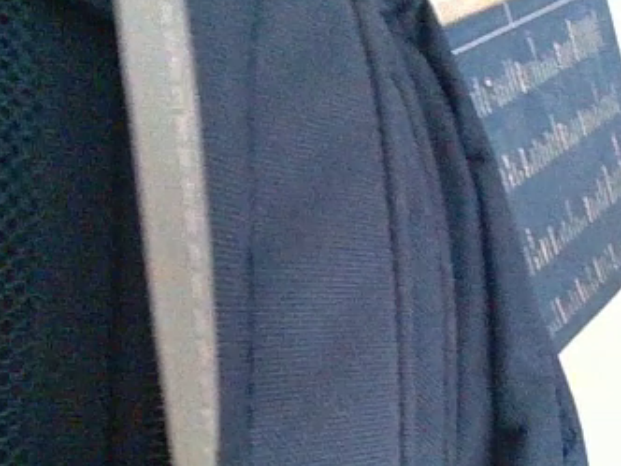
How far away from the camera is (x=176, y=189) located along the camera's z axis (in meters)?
0.079

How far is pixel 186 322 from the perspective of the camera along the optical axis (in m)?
0.077

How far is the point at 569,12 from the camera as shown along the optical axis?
30.1 cm

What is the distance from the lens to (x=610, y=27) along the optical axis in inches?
12.77

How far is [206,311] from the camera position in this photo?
3.06 inches

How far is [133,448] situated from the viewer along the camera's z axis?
0.317 ft

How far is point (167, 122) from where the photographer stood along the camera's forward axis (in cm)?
8.0

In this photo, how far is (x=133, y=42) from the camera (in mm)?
82

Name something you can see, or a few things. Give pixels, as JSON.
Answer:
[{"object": "bag", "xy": [322, 302]}]
